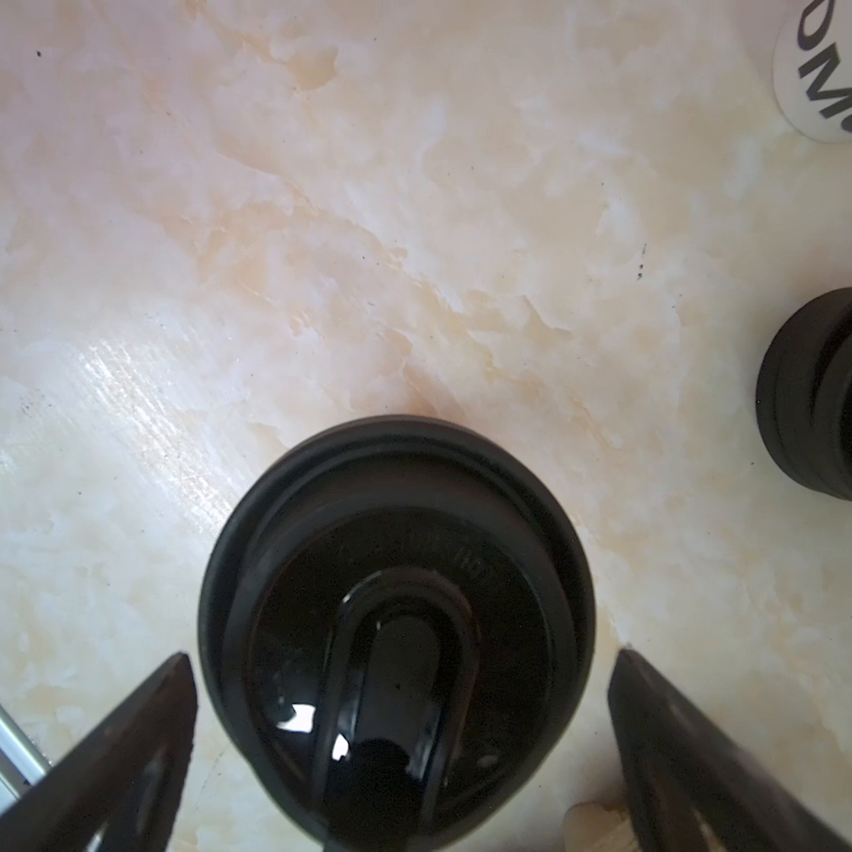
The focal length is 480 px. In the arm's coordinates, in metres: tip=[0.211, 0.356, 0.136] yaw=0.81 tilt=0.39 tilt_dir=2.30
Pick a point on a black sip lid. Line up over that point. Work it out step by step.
Black sip lid: at (395, 591)
Where the gripper would land: (395, 679)
Error right in the picture ≈ 0.000 m
Error up in the picture ≈ 0.016 m
Picture right, in the arm's axes = (cos(yaw), sin(yaw)) = (cos(0.81), sin(0.81)) = (0.689, 0.724)
Picture up, in the arm's axes = (-sin(yaw), cos(yaw)) = (-0.724, 0.689)
Move = error right × picture right + error up × picture up = 0.000 × (0.689, 0.724) + 0.016 × (-0.724, 0.689) = (-0.012, 0.011) m
Target = tip + move = (0.211, 0.356) + (-0.012, 0.011) = (0.199, 0.367) m
Length of the move = √((-0.012)² + 0.011²) = 0.016 m
Lined up to begin with (within 0.02 m)? 0.016 < 0.02, so yes
